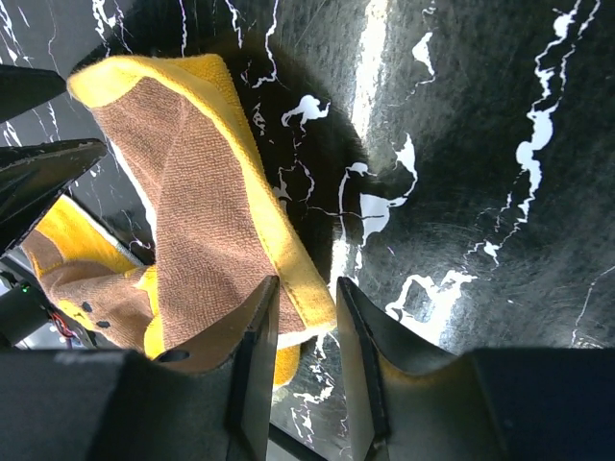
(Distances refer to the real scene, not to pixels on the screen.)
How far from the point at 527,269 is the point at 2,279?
0.655 m

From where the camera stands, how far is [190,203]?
0.504ft

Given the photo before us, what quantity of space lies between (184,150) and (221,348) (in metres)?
0.096

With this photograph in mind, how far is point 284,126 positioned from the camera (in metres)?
0.154

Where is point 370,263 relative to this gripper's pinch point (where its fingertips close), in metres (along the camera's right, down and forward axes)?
(0.028, -0.006, 0.020)

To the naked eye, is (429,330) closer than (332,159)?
No

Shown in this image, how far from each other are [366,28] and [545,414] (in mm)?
117

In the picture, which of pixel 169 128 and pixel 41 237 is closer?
pixel 169 128

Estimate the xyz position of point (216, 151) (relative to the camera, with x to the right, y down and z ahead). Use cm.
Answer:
(-3.6, -3.2, 14.4)

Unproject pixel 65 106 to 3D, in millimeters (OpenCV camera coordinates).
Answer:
(-153, -80, 232)

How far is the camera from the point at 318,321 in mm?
155

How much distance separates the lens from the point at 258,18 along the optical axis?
13.4 centimetres

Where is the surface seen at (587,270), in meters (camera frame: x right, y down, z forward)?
(0.090, 0.012, 0.121)

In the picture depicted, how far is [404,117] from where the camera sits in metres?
0.126

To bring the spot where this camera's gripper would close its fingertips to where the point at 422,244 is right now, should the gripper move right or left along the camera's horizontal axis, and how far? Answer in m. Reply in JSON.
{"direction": "right", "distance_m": 0.046}

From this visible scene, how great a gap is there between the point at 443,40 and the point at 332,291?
0.405 feet

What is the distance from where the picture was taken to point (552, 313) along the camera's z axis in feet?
0.446

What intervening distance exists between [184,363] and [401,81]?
10.4cm

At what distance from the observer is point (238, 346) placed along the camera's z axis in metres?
0.080

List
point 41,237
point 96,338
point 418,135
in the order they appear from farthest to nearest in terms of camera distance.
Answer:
point 96,338
point 41,237
point 418,135

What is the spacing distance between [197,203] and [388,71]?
0.287 feet

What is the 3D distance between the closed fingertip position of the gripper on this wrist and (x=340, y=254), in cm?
3.3

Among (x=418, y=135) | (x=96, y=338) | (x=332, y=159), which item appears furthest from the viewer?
(x=96, y=338)

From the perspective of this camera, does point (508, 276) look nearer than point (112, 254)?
Yes

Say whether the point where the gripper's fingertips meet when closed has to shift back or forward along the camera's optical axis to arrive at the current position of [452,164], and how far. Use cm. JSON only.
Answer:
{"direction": "back", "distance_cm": 2.3}

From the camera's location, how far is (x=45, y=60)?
0.217m

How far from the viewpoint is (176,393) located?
1.81 inches
